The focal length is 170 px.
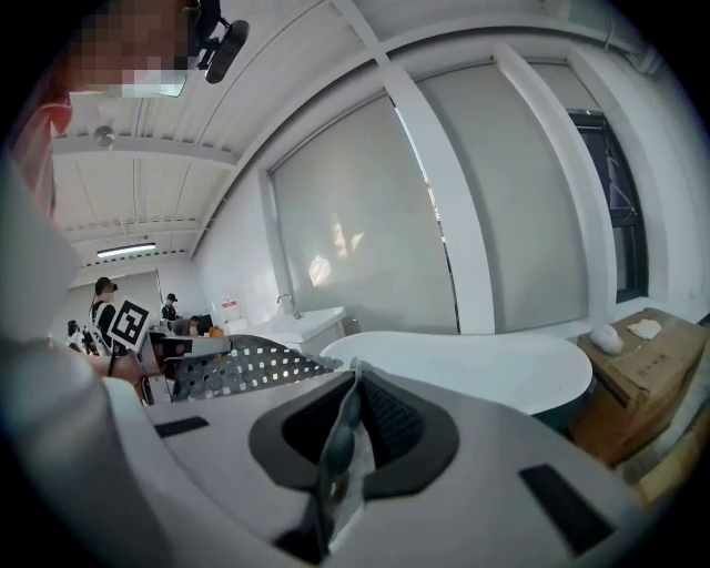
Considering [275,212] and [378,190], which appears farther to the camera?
[275,212]

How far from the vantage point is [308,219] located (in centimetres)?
151.4

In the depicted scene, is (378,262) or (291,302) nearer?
(378,262)

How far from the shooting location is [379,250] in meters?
1.260

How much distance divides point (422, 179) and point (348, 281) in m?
0.972

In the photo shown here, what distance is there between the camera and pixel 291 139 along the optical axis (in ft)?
4.454

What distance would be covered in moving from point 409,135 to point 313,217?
1071mm

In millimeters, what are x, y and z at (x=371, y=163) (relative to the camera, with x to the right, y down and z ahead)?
(105, -994, 1159)

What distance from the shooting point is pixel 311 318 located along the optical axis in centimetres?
127.7

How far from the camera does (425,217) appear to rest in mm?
1073

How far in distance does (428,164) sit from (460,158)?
262 mm

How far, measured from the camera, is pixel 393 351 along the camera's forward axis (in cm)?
102.3

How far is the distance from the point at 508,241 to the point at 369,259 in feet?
3.217

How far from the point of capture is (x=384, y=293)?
1.301 metres

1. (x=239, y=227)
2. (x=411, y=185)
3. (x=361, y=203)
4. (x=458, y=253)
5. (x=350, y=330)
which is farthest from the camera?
(x=239, y=227)

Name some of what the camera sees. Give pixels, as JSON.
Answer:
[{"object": "cardboard box", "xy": [643, 365]}]

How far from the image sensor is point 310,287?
1.631 m

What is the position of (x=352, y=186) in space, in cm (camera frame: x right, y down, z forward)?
(-4.6, -83.9, 126.7)
